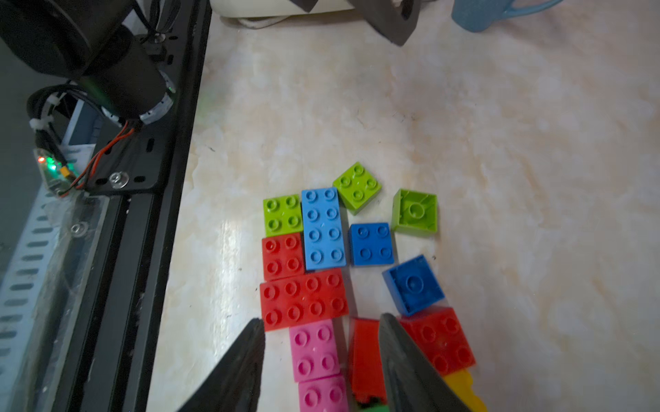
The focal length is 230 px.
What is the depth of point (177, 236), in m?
0.209
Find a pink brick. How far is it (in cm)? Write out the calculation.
Position in the image: (312, 336)
Opposite edges: (292, 354), (336, 346)
Size in pixels = sqrt((336 - 292)^2 + (354 - 346)^2) = 45 px
Real size: about 3.1 cm
Depth = focal length * real size / size in pixels = 230 * 3.1 / 45 = 15.8 cm
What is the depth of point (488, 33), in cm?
30.2
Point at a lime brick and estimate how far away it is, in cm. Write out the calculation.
Position in the image: (358, 187)
Opposite edges: (342, 200), (370, 173)
Size in pixels = sqrt((370 - 342)^2 + (200 - 173)^2) = 39 px
Real size: about 3.5 cm
Depth = focal length * real size / size in pixels = 230 * 3.5 / 39 = 20.6 cm
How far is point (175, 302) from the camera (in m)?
0.190
